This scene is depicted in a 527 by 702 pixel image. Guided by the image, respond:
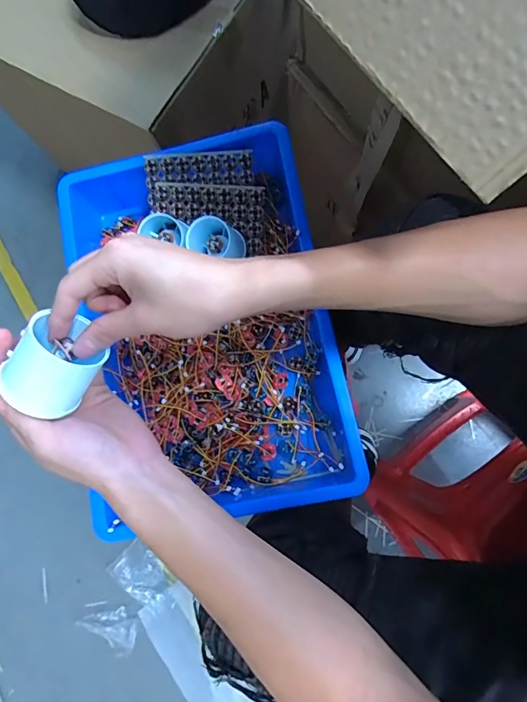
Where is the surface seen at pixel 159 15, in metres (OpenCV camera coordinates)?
(-0.170, -0.546, 0.675)

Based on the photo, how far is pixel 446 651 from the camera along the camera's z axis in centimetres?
33.3

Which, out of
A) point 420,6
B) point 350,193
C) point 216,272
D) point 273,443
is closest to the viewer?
point 420,6

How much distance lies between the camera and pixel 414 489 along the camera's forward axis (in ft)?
2.259

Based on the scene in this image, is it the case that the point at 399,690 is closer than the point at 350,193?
Yes

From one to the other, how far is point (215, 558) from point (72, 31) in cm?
77.3

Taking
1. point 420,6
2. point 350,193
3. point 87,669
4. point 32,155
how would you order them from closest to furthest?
point 420,6 < point 350,193 < point 87,669 < point 32,155

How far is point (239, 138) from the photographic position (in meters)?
0.496

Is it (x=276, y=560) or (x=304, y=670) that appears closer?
(x=304, y=670)

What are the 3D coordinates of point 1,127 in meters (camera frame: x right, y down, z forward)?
(-0.716, -0.612, 1.136)

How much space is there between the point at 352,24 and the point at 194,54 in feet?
1.810

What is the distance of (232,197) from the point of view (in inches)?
19.53

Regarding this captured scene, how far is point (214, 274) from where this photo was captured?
257 mm

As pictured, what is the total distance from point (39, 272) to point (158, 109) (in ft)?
2.106

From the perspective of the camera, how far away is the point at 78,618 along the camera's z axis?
920mm

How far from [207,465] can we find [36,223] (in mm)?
931

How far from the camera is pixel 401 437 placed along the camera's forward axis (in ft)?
3.029

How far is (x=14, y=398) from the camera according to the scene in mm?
270

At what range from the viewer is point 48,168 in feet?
3.604

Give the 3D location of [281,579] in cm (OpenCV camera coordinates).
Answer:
(1.2, 16.1, 29.2)

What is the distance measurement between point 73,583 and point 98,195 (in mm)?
886

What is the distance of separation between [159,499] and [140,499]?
0.044 feet

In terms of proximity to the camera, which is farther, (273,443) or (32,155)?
(32,155)
